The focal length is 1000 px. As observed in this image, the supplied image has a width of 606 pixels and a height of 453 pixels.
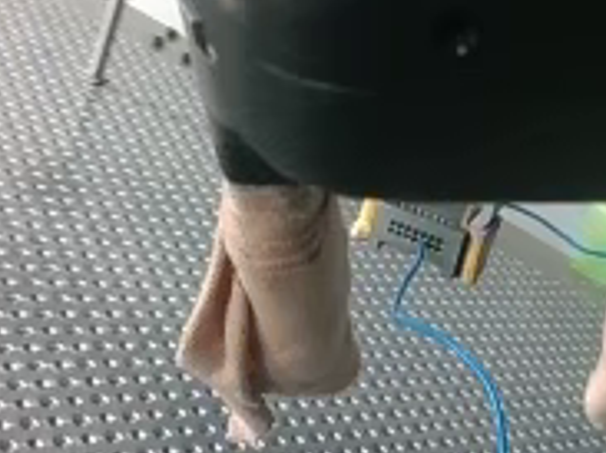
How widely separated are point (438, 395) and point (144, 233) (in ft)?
0.790

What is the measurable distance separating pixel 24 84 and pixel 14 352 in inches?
11.96

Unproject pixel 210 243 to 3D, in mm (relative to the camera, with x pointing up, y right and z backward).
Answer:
(-13, -68, -760)

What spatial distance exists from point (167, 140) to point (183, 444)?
0.333 metres

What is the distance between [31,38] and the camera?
900 mm

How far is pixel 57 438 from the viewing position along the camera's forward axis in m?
0.562

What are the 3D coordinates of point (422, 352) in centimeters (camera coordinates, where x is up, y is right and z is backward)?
(-9.5, 8.9, -75.1)

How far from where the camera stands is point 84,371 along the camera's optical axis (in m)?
0.609

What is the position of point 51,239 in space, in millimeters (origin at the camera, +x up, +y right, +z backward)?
(-10, -165, -695)

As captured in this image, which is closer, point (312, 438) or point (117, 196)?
point (312, 438)

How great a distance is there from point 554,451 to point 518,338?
0.126 metres

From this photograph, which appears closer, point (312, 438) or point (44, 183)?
point (312, 438)

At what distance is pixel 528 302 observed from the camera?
872mm

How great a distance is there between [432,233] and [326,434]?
0.748ft

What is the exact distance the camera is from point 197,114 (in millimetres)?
907

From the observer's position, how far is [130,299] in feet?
2.217

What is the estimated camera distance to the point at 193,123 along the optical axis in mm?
892

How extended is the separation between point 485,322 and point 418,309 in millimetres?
64

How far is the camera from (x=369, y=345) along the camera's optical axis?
0.733 meters

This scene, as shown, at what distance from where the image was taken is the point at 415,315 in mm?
786
